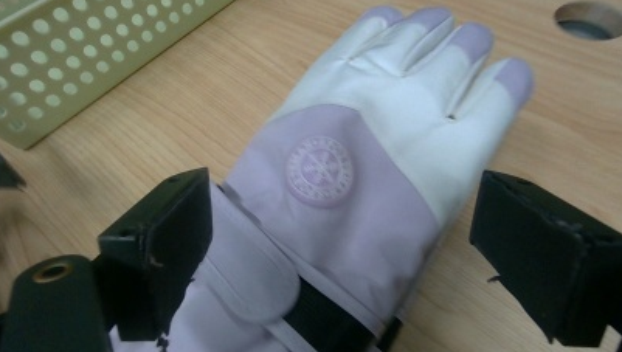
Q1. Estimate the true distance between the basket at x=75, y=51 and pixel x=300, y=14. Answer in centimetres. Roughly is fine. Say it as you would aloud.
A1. Nineteen centimetres

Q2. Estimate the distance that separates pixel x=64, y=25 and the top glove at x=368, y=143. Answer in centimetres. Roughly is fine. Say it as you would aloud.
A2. Twenty-three centimetres

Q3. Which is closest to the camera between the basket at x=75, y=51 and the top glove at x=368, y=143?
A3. The top glove

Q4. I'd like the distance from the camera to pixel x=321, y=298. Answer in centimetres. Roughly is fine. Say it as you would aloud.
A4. Twelve centimetres

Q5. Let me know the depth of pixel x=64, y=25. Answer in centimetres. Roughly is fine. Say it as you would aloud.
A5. Twenty-three centimetres

